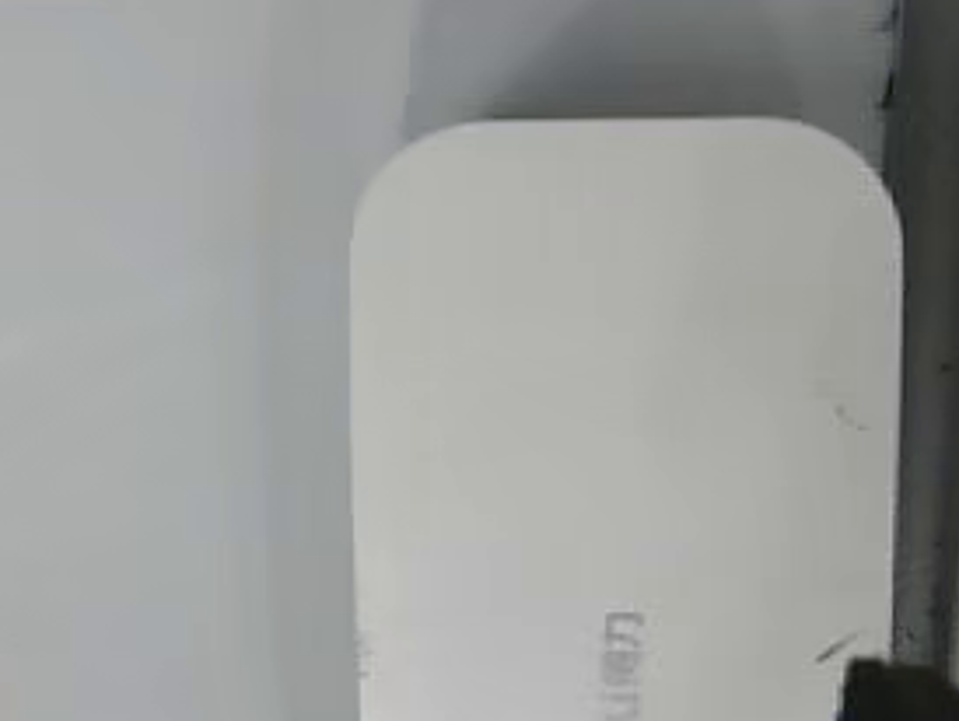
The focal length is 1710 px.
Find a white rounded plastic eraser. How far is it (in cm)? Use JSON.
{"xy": [624, 327], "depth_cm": 18.7}
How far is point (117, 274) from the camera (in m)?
0.221
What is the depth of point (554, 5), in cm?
20.6
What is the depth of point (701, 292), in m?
0.186
